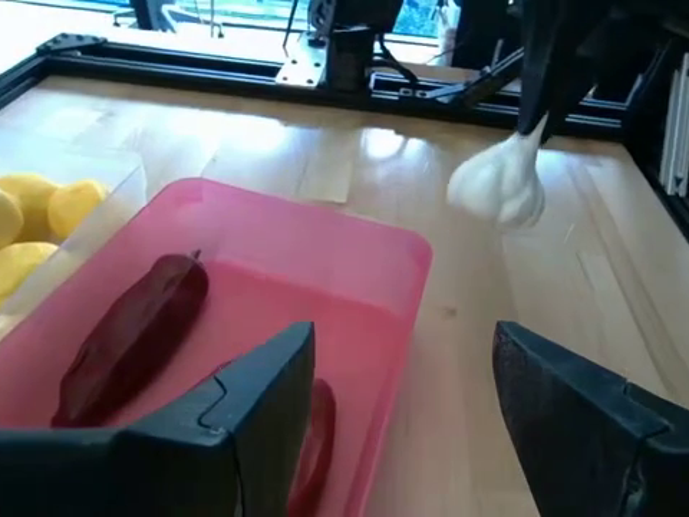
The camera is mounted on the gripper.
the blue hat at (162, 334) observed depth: Not visible
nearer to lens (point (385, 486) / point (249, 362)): Point (249, 362)
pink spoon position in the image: Pink spoon not visible
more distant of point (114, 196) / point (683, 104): Point (683, 104)
